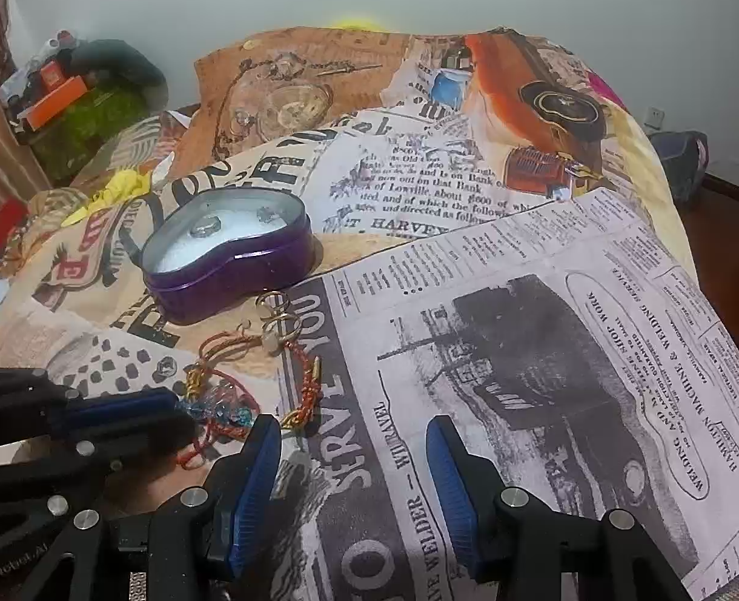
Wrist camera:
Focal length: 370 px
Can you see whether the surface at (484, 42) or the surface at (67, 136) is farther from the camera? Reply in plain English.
The surface at (67, 136).
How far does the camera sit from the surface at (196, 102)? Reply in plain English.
Roughly 1.43 metres.
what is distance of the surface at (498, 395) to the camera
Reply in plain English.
About 0.14 metres.
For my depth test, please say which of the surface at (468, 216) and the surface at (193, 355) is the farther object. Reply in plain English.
Farther: the surface at (468, 216)
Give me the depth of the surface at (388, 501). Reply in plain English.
That's 0.10 metres.
